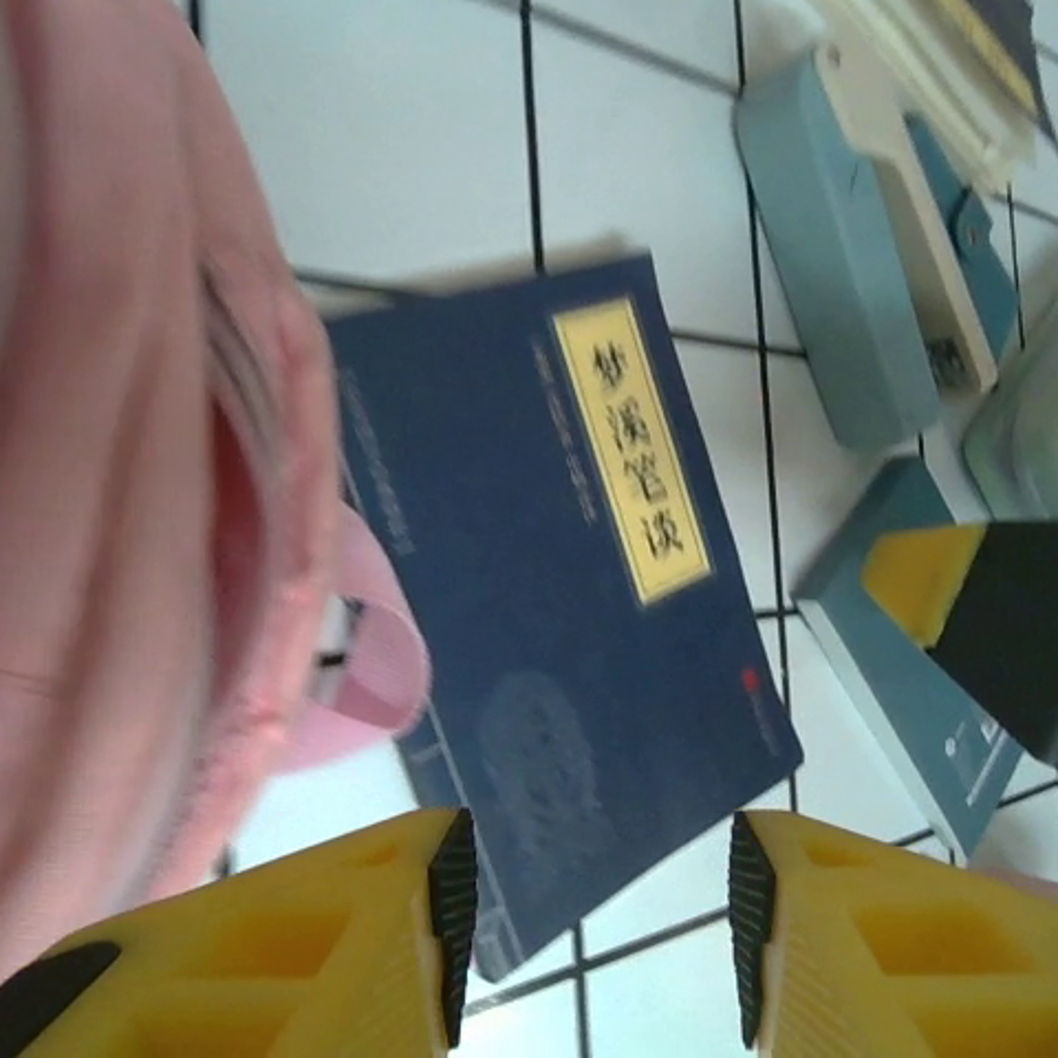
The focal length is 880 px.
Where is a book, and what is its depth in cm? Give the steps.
Position in the image: (552, 574)
Endpoints: (460, 291), (640, 874)
Apparent size = sqrt((640 - 460)^2 + (874 - 291)^2) = 610 px
True size: about 17.9 cm
Depth = focal length * true size / apparent size = 880 * 17.9 / 610 = 25.8 cm
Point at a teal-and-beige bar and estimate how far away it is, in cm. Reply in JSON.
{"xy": [858, 243], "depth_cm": 31.5}
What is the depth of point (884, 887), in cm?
7.3
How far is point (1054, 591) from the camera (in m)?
0.197
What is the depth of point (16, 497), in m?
0.126
